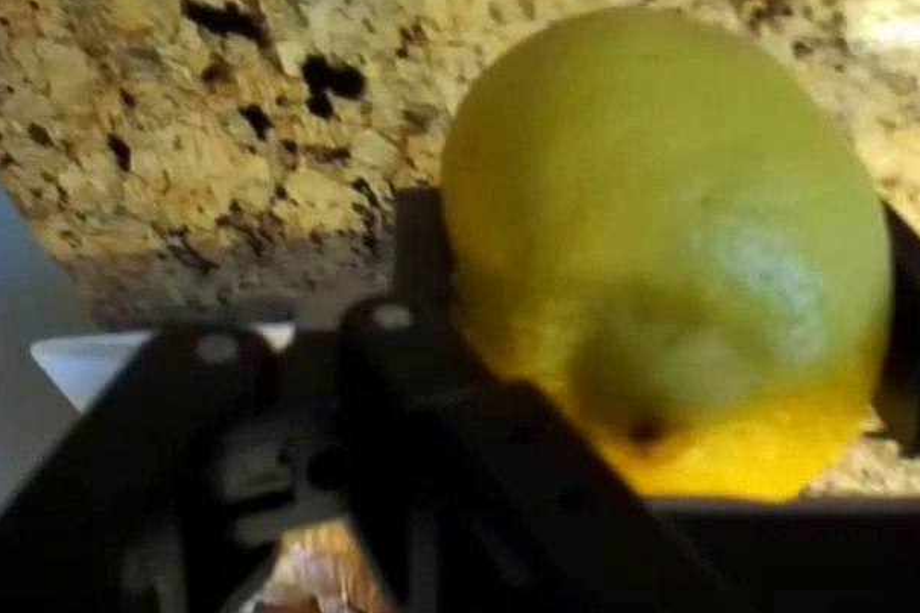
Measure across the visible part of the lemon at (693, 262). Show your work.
Real span ≈ 6.4 cm
Opposite edges: (474, 82), (867, 406)
Apparent span = sqrt((867 - 474)^2 + (406 - 82)^2) = 509 px
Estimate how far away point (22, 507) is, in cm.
9.2
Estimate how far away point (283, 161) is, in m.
0.415
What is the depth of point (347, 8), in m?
0.360
